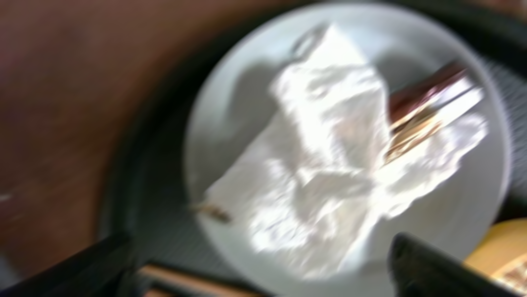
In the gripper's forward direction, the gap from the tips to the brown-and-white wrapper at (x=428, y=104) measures 3.4 inches.
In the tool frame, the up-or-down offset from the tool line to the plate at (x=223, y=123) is 0.5 inches up.
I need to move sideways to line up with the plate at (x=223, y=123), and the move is 1.0 inches left.
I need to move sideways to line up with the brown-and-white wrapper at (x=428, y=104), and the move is 3.9 inches right.
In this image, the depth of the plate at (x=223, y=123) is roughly 7.0 inches.
